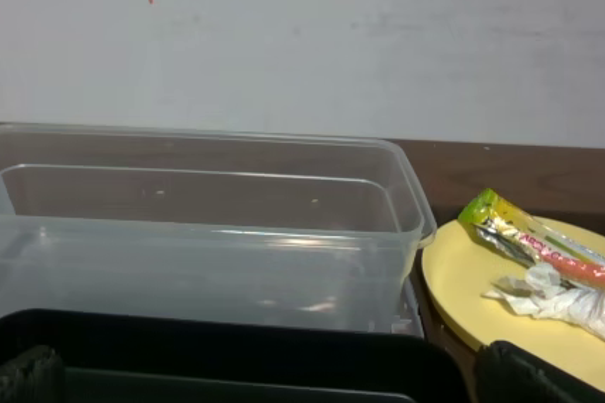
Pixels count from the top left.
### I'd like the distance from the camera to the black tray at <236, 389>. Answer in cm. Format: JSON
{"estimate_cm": 27.5}

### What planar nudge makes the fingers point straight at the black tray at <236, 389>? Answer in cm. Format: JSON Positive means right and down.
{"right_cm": -1.8, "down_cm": 14.7}

